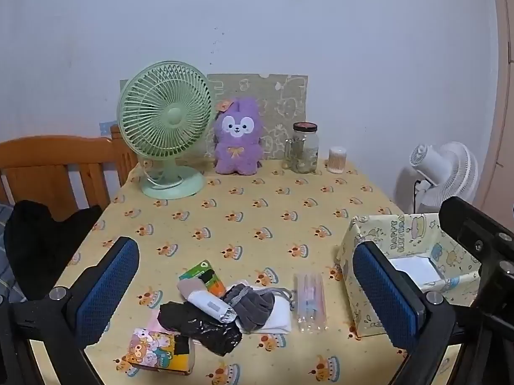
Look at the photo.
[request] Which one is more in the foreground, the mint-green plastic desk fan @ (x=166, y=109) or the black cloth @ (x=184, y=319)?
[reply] The black cloth
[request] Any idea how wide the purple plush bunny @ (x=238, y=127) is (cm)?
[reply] 12.5 cm
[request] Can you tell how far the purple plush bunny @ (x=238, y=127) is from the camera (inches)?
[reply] 28.4 in
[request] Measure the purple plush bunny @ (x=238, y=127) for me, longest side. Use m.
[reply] 0.224 m
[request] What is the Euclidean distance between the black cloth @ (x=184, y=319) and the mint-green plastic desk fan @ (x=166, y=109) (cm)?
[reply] 38.3 cm
